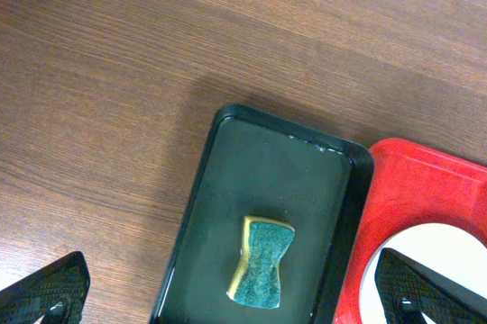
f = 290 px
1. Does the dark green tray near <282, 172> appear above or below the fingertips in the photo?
above
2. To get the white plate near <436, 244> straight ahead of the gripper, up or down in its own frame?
down
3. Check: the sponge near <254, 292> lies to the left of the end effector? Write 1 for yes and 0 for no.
0
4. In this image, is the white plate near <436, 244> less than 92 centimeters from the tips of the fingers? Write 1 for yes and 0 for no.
1
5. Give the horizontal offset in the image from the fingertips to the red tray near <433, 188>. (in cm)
right 26
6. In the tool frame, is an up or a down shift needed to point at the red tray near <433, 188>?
down
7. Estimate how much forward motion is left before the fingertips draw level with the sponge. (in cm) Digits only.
15
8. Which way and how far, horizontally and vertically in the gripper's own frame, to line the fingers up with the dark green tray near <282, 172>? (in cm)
right 6; down 9
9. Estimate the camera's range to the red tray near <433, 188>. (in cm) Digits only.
38
